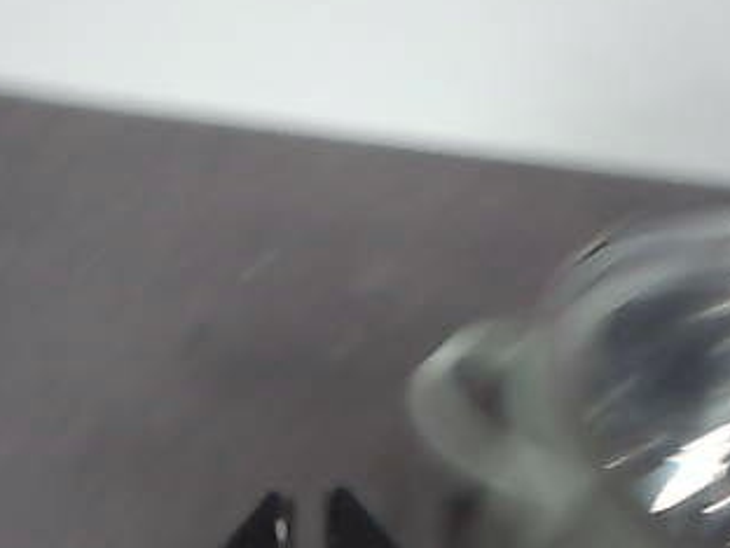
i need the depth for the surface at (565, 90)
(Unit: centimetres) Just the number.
78
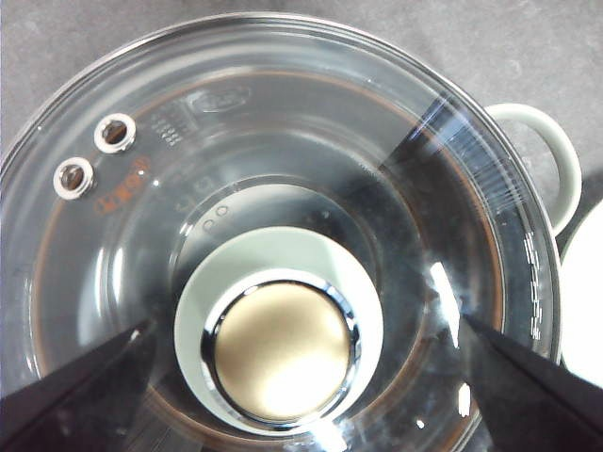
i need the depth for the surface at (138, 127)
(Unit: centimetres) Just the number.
17
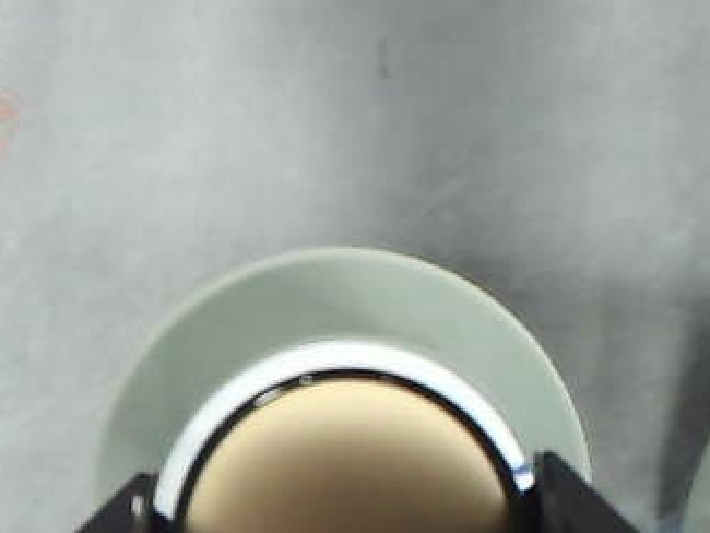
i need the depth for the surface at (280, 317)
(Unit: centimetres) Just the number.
13
